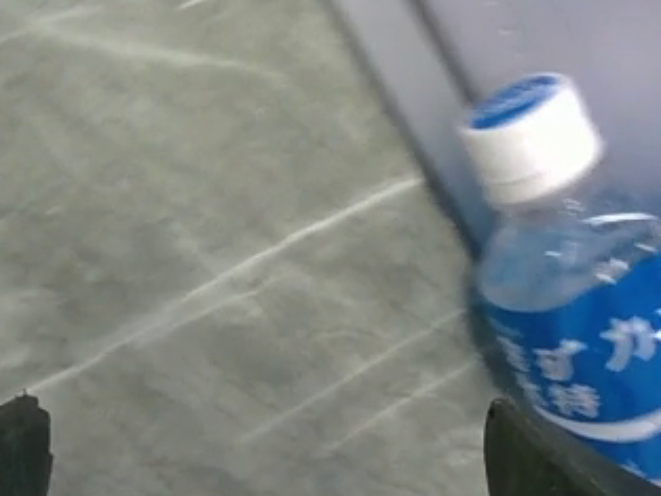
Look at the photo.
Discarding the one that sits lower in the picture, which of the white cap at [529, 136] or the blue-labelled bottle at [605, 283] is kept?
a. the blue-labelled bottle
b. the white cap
b. the white cap
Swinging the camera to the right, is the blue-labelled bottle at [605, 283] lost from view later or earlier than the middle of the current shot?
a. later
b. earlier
a. later
